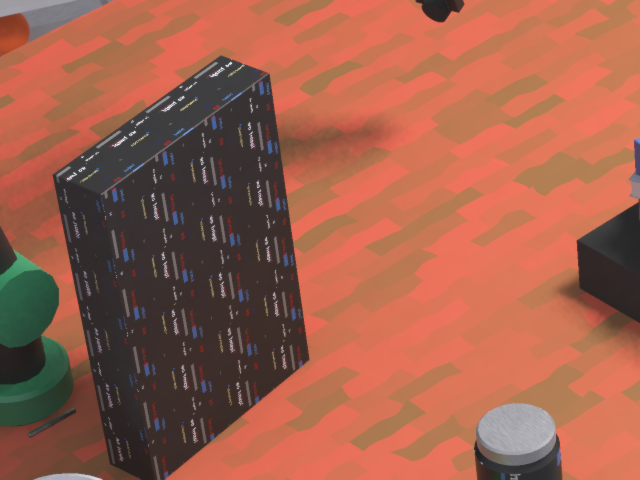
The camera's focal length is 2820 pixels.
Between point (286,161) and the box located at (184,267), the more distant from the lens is point (286,161).
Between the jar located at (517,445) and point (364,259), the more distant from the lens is point (364,259).
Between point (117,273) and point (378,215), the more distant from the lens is point (378,215).
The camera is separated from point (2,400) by 8.2 ft.
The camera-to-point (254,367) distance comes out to 8.2 ft.
